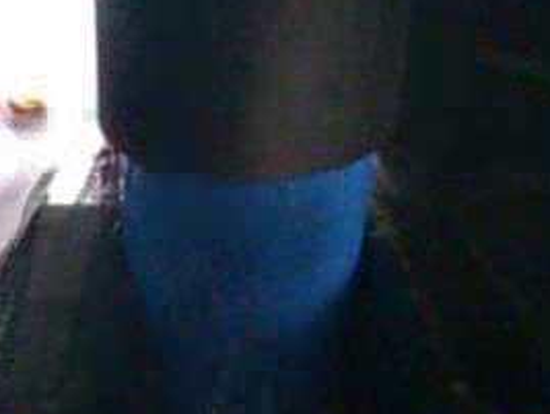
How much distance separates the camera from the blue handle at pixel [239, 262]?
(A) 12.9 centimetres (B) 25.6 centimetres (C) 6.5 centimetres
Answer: (C) 6.5 centimetres
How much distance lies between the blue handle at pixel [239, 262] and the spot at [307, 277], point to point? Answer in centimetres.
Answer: 0.7 centimetres
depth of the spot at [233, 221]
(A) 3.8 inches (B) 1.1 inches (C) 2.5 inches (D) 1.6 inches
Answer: (C) 2.5 inches
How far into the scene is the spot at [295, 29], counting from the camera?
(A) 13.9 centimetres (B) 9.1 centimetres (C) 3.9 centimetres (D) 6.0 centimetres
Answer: (D) 6.0 centimetres
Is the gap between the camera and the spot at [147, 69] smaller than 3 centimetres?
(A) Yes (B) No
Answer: (B) No
